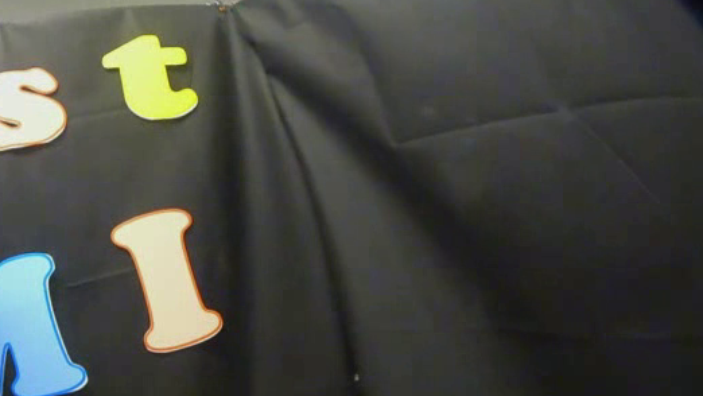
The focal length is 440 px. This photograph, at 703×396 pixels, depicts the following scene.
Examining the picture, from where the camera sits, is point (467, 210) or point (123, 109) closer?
point (467, 210)

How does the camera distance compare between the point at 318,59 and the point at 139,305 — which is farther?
the point at 318,59

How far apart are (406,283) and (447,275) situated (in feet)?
0.263

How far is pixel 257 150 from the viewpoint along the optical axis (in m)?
0.931

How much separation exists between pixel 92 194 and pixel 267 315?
45.6 centimetres

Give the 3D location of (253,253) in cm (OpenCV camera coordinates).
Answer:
(-20.2, 13.1, 86.4)

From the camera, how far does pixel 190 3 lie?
107.7 centimetres

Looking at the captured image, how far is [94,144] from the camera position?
0.780 metres

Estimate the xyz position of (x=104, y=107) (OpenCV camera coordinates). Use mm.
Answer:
(-506, -256, 823)

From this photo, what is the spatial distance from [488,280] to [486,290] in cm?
1.7

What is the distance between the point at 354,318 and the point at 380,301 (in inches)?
2.63

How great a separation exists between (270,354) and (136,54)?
850 millimetres

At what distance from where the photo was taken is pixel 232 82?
99.5 cm

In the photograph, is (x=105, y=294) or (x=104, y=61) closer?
(x=105, y=294)

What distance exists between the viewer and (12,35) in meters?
0.763

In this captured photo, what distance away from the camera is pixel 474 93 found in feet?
2.297

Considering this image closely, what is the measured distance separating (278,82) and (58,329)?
77.0 cm

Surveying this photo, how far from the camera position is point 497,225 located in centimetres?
65.8

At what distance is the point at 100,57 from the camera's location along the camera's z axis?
2.834ft

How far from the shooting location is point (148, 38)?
0.949 metres

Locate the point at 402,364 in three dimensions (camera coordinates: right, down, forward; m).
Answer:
(0.106, 0.314, 0.712)
